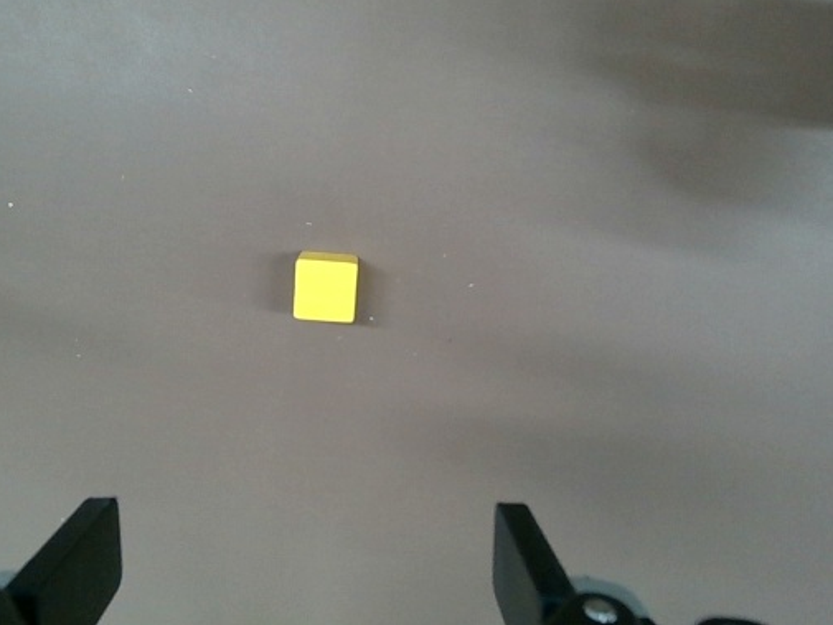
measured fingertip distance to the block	36 cm.
